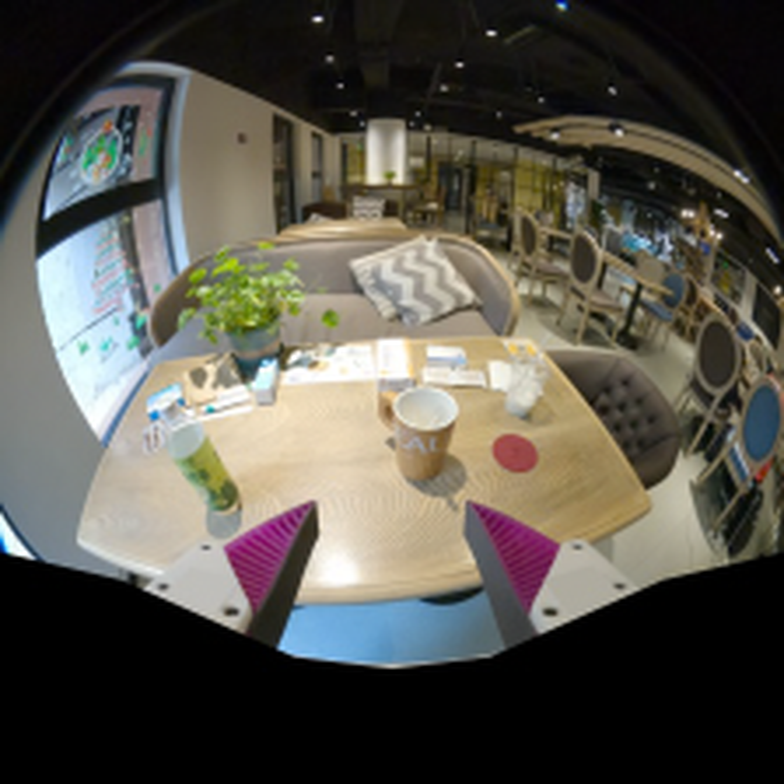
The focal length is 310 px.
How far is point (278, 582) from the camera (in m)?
0.081
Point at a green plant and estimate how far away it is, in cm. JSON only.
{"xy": [239, 299], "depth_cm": 58.6}
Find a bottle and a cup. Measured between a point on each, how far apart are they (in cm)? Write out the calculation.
Bottle: at (190, 446), depth ≈ 31.8 cm
Cup: at (435, 414), depth ≈ 46.6 cm
Difference in the image plane ≈ 32.2 cm
Depth difference = 46.6 - 31.8 = 14.8 cm
Total distance = sqrt(difference in the image plane^2 + depth difference^2) = sqrt(32.2^2 + 14.8^2) = 35.4 cm
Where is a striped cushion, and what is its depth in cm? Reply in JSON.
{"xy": [421, 285], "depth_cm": 135.7}
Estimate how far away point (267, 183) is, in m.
2.620
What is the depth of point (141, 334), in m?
1.255
